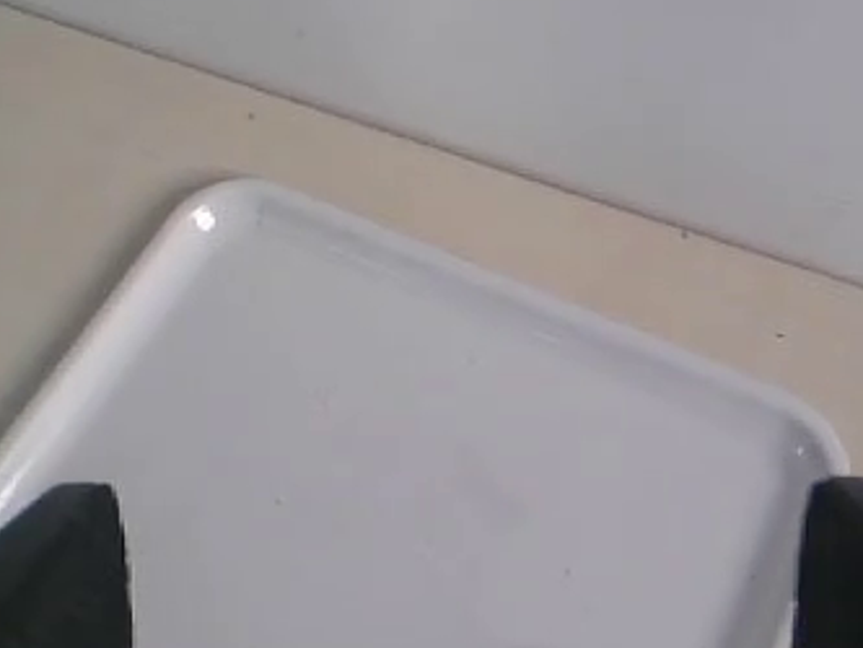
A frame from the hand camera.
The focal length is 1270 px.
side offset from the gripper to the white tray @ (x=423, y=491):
left by 0.3 in
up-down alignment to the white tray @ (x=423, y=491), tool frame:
down by 6.2 in
